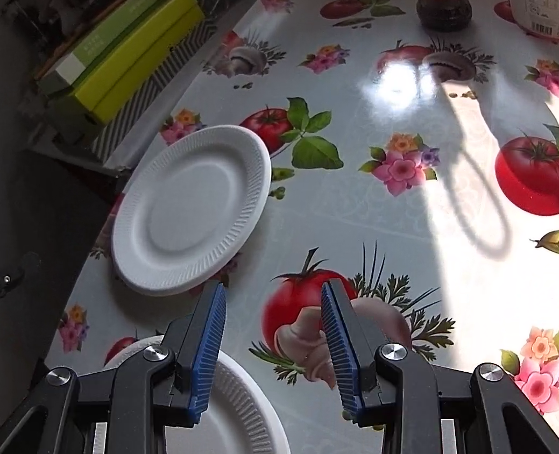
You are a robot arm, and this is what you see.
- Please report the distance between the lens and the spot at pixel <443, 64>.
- 26 centimetres
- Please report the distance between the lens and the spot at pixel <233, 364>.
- 19 centimetres
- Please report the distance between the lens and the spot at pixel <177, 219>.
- 29 centimetres
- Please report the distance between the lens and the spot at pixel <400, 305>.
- 19 centimetres
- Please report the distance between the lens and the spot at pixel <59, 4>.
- 57 centimetres
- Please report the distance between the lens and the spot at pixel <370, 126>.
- 26 centimetres
